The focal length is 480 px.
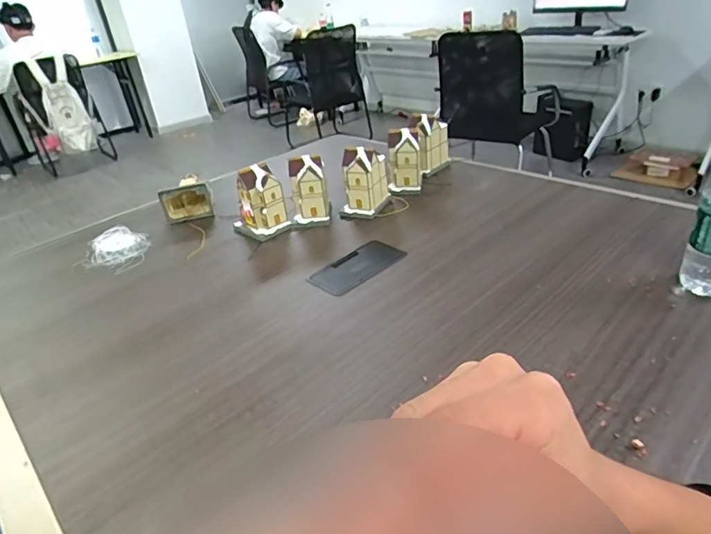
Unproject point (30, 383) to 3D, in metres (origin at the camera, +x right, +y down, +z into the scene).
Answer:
(-0.424, 0.151, 0.631)

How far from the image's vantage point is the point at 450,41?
267.0 centimetres

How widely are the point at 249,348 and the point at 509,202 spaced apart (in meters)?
0.63

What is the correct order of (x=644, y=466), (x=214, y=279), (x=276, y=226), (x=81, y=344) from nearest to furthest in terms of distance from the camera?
(x=644, y=466) < (x=81, y=344) < (x=214, y=279) < (x=276, y=226)

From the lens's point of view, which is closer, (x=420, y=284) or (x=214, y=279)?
(x=420, y=284)

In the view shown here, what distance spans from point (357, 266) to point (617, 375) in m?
0.41

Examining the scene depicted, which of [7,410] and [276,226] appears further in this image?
[276,226]

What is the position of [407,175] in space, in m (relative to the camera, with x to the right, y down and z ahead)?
(0.110, -0.195, 1.028)

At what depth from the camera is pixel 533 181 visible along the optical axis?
1.06 metres

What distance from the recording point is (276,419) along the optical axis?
1.768 ft

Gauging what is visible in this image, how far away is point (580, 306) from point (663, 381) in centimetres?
15.5

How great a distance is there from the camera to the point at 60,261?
0.94 meters

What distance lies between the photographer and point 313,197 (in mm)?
927

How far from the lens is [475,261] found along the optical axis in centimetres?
77.1

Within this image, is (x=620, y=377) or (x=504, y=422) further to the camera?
(x=620, y=377)

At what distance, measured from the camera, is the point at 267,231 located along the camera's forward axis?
0.92 meters

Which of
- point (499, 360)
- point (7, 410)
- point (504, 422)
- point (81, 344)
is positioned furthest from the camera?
point (81, 344)

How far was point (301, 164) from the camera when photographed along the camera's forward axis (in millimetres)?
918

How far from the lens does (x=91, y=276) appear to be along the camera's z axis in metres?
0.87

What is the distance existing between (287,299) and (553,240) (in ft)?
1.59

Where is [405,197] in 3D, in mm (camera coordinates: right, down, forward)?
(106, -148, 1032)

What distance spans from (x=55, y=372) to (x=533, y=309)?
2.127 ft

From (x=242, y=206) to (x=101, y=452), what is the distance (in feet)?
1.69
